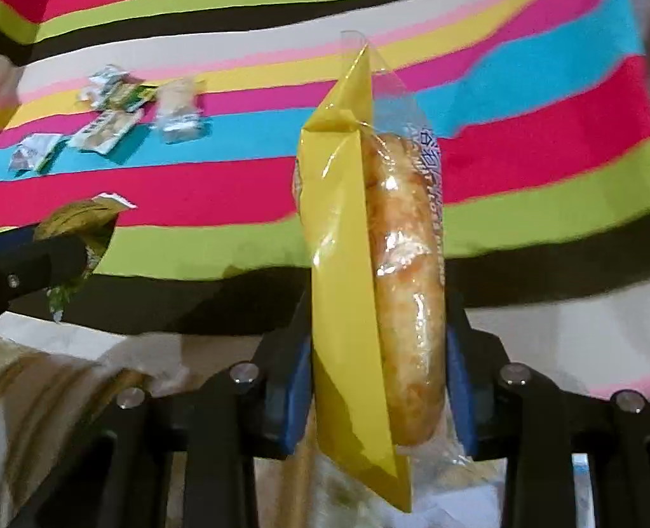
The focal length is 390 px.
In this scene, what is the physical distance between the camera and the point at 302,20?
41.3 cm

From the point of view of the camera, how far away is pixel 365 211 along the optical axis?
93mm

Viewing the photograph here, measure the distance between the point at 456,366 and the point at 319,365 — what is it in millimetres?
33

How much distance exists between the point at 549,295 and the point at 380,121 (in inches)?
6.72

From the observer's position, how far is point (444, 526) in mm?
157

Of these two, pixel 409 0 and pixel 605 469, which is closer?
pixel 605 469

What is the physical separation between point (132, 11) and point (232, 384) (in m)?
0.584

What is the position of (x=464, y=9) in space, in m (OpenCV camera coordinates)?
(0.139, -0.260, 0.321)

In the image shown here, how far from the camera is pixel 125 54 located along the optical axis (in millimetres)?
421

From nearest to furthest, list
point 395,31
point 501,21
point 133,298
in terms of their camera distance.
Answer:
point 133,298
point 501,21
point 395,31

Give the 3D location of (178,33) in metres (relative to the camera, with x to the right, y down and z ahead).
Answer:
(-0.206, -0.291, 0.425)

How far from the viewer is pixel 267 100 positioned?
347 millimetres

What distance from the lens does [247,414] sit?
7.7 cm

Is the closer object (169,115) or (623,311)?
(623,311)

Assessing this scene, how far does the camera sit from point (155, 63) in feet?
1.351

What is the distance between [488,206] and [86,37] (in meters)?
0.590

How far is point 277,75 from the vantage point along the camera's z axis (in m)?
0.368

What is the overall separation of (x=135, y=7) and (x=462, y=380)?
61.3cm

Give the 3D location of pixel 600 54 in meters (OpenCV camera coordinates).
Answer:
(0.204, -0.151, 0.207)

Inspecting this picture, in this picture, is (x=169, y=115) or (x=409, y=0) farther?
(x=409, y=0)

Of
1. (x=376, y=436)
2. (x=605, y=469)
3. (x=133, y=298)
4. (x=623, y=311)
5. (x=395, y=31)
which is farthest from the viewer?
(x=395, y=31)

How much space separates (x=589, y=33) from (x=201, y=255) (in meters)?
0.337

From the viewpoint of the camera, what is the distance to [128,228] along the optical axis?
0.915 ft
